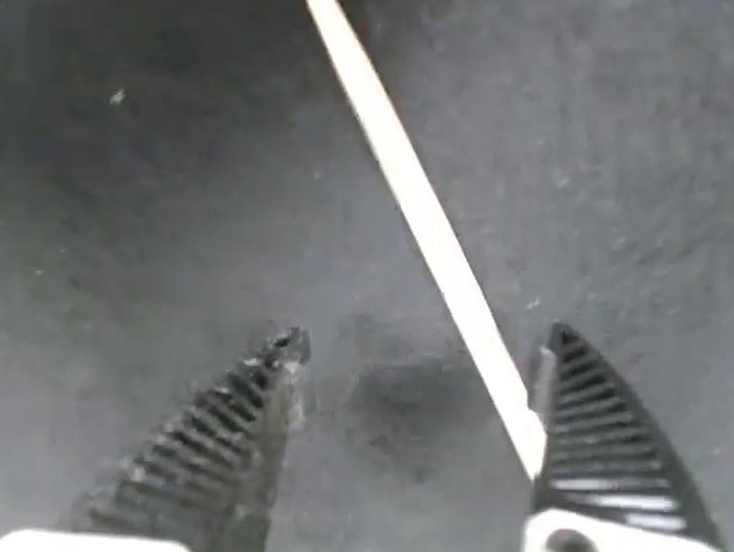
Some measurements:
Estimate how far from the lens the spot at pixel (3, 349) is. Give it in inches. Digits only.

6.0

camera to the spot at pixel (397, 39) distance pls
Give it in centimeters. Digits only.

11.9

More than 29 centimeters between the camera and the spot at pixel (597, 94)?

No.

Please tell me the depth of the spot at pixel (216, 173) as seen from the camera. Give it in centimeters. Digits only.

13.1

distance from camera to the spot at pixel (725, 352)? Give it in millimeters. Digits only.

155

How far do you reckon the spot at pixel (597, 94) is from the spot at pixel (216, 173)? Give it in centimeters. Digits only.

8.0

